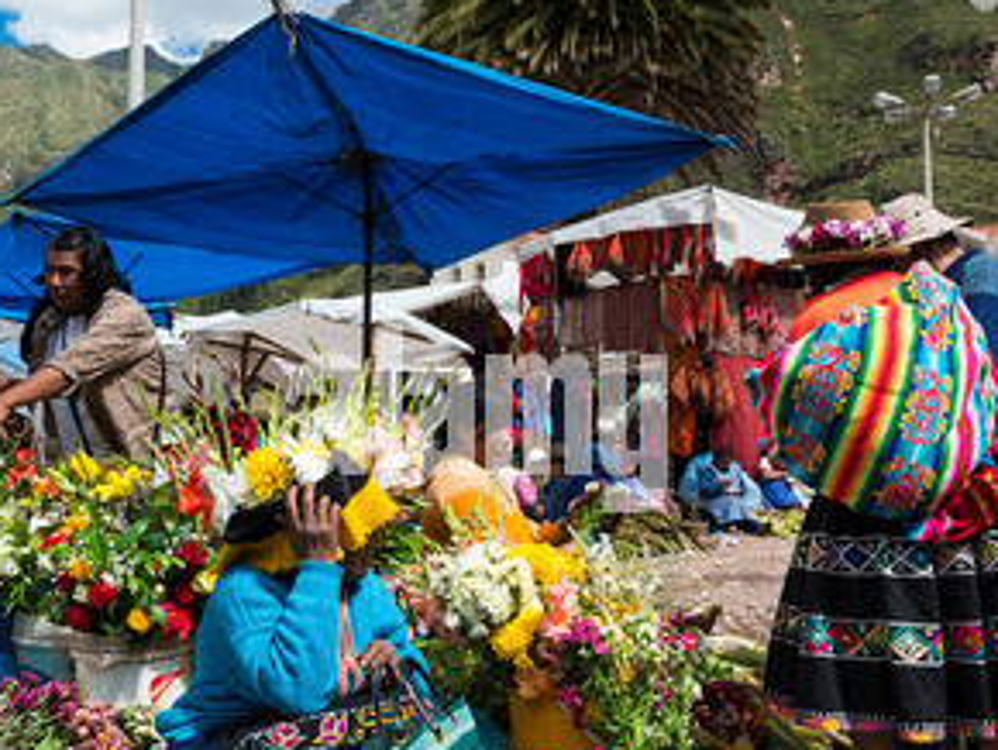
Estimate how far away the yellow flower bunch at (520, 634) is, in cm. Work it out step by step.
Edge pixels: (534, 600), (516, 667)
True span ≈ 19.2 cm
Apparent span = sqrt((534 - 516)^2 + (667 - 600)^2) = 69 px
Focal length ≈ 960 px
Depth = focal length * true span / apparent span = 960 * 19.2 / 69 = 267.1 cm
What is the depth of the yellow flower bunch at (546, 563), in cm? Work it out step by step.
Edge pixels: (508, 548), (583, 578)
True span ≈ 23.1 cm
Apparent span = sqrt((583 - 508)^2 + (578 - 548)^2) = 81 px
Depth = focal length * true span / apparent span = 960 * 23.1 / 81 = 273.8 cm
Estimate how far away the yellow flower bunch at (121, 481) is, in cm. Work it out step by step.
Edge pixels: (96, 487), (137, 487)
True span ≈ 14.0 cm
Apparent span = 137 - 96 = 41 px
Depth = focal length * true span / apparent span = 960 * 14.0 / 41 = 327.8 cm
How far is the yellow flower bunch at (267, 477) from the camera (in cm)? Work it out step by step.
Edge pixels: (266, 446), (266, 500)
True span ≈ 13.3 cm
Apparent span = 500 - 446 = 54 px
Depth = focal length * true span / apparent span = 960 * 13.3 / 54 = 236.4 cm
